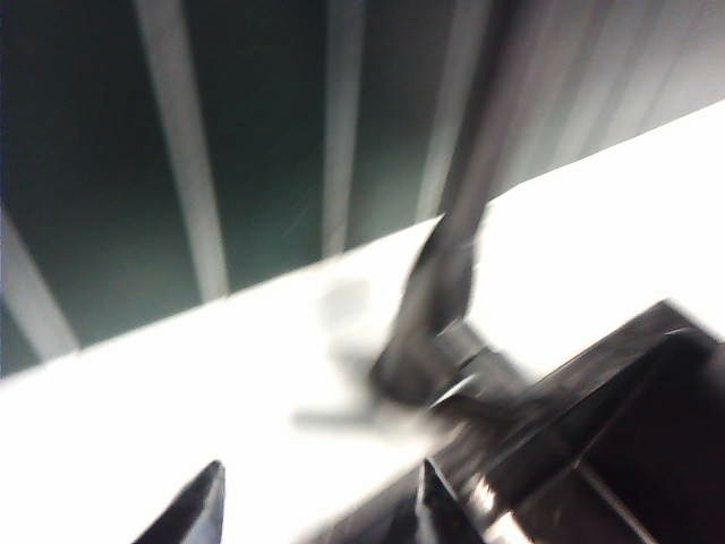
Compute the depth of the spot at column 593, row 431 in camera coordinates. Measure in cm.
47.8 cm

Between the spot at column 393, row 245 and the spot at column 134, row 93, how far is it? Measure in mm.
197 mm

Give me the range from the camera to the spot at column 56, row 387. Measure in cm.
24.7 cm

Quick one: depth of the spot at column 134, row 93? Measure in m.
0.188 m

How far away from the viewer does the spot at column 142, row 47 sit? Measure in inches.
7.0 in

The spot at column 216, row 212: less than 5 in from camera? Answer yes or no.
No

